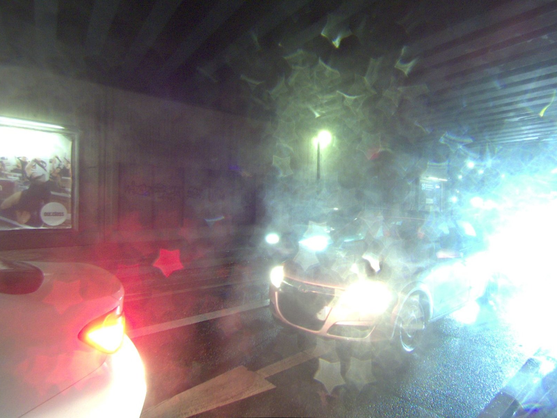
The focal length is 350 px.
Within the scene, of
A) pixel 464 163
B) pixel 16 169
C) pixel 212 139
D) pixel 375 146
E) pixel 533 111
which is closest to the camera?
pixel 16 169

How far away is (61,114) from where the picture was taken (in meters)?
9.41

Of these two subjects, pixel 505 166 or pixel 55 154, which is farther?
pixel 505 166

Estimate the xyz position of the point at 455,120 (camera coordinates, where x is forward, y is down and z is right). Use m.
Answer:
(15.74, -3.89, 8.05)

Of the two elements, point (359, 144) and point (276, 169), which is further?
point (359, 144)

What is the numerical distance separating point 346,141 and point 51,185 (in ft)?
44.1

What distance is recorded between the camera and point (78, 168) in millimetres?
9611

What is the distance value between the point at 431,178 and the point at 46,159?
2324cm

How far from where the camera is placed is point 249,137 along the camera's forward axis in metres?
13.8

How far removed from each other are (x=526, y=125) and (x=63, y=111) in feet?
62.5

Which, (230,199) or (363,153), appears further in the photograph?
(363,153)

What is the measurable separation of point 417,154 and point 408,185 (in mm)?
3953

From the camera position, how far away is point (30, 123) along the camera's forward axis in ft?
29.2

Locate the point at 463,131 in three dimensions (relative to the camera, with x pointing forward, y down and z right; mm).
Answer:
(17772, -3844, 9511)

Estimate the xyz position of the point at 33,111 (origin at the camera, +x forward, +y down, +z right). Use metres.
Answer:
(9.03, -2.46, -6.45)

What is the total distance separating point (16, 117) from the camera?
822 centimetres

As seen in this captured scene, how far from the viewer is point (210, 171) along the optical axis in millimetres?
12569

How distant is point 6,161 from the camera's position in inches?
339

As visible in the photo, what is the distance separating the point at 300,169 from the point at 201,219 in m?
5.52

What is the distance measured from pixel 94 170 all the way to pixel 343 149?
469 inches

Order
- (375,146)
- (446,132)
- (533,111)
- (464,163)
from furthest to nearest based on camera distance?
(464,163), (375,146), (446,132), (533,111)

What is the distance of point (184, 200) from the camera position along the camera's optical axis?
39.3 feet

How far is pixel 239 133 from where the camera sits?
44.1 ft
